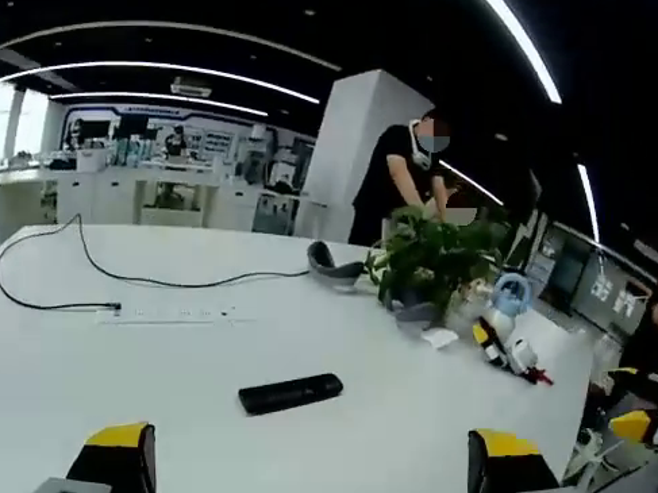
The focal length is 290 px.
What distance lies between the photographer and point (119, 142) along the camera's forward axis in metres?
3.219

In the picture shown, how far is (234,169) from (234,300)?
2.618 m

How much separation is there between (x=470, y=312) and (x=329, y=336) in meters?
0.402

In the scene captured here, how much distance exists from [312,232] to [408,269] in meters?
2.292

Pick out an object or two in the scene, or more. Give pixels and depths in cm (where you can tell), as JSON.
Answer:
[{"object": "potted plant", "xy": [428, 261], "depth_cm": 67.0}, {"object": "round white table", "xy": [30, 373]}, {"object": "black remote control", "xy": [291, 393], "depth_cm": 33.4}, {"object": "black cable", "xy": [89, 258]}, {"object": "white power strip", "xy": [173, 319], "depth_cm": 42.5}]

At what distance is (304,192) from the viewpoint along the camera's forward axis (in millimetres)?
3053

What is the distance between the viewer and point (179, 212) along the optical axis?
293.3 centimetres

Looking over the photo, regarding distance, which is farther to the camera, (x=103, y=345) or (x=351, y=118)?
(x=351, y=118)

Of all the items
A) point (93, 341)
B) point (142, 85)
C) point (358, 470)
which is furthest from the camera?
point (142, 85)

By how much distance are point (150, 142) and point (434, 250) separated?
14.585ft

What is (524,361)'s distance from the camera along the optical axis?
1.714 ft

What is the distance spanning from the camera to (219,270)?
67.3 cm

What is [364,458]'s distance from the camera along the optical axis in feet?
0.872

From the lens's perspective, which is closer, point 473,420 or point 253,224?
point 473,420

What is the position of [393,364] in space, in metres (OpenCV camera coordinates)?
(0.121, 0.211, 0.482)

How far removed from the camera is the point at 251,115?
14.581 ft

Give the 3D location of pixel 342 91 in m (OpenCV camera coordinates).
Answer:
(0.159, -1.660, 2.717)

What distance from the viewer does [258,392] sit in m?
0.318
